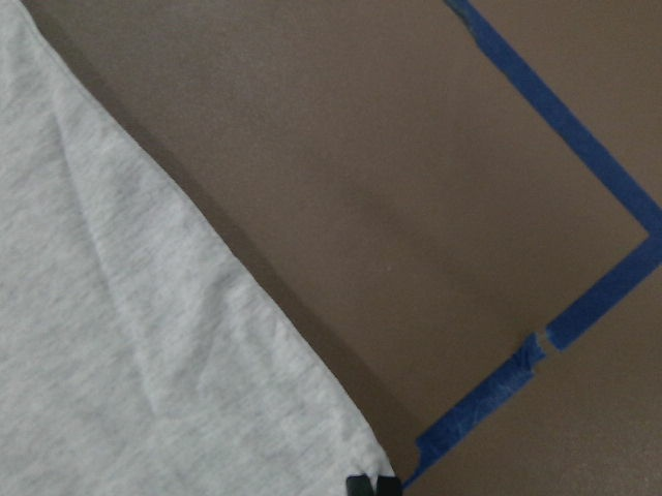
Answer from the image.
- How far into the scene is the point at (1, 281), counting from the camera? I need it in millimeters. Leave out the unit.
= 172
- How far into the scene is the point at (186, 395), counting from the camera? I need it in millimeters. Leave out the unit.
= 164
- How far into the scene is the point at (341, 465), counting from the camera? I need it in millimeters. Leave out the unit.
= 157
